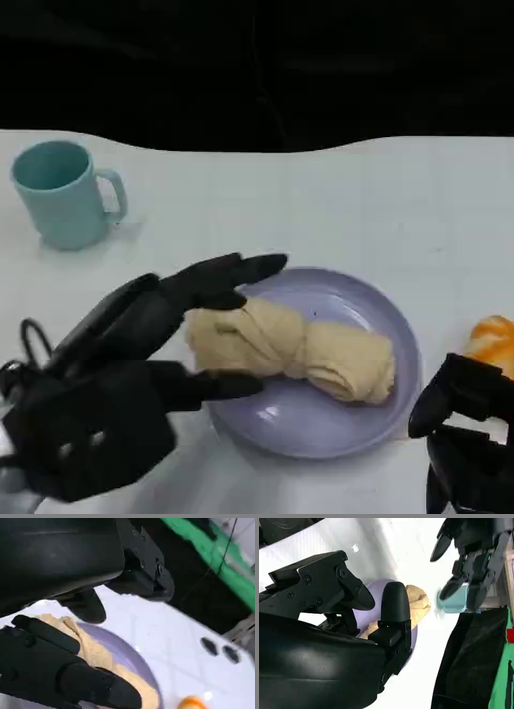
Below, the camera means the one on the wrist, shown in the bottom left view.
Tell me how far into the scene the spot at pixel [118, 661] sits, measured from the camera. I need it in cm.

35.6 cm.

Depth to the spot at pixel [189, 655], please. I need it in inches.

19.4 in.

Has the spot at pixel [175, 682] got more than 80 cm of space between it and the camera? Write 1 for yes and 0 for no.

0

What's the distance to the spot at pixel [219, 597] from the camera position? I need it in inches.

34.9 in.

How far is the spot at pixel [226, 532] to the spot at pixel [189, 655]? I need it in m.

1.192 m.

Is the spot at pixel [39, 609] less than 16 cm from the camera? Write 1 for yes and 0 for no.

0

